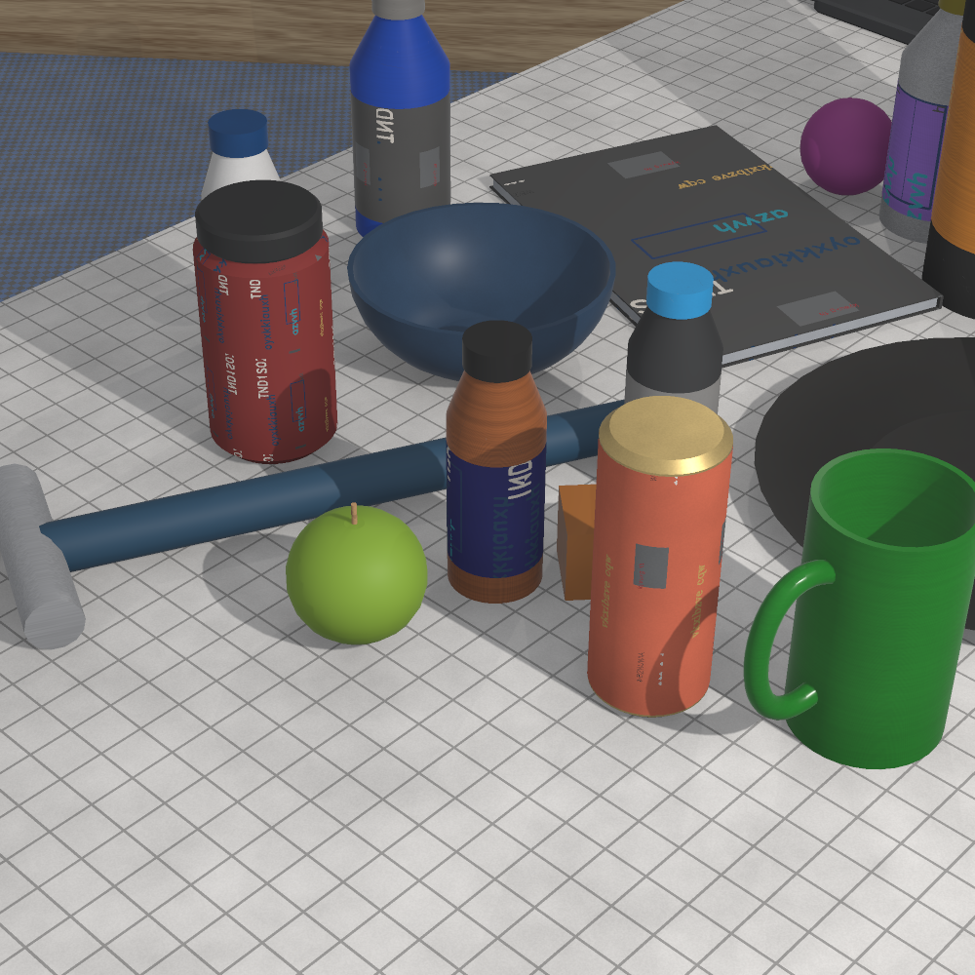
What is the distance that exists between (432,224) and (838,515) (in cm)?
37.1

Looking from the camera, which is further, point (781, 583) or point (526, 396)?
point (526, 396)

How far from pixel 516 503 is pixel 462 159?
0.452m

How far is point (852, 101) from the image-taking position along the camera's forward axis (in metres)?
1.173

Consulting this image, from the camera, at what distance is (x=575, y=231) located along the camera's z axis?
1059 millimetres

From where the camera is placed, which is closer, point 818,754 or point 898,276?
point 818,754

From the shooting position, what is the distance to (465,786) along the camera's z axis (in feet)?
2.566

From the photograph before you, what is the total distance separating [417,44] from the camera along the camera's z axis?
1.084 meters

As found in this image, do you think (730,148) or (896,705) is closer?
(896,705)

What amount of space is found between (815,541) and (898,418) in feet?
0.852

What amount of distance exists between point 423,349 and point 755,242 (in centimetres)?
25.6

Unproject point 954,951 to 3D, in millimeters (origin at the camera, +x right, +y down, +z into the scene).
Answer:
(174, 173, 714)

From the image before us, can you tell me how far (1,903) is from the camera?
0.730m

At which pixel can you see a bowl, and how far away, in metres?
[480,281], 1.085 metres

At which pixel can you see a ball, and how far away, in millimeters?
(846, 146), 1162 millimeters

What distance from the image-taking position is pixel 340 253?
3.738 feet

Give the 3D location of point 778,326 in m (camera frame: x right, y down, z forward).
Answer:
(0.160, -0.089, 1.057)

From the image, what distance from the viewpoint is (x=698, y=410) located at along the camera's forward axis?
2.508 ft

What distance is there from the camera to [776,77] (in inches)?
52.97
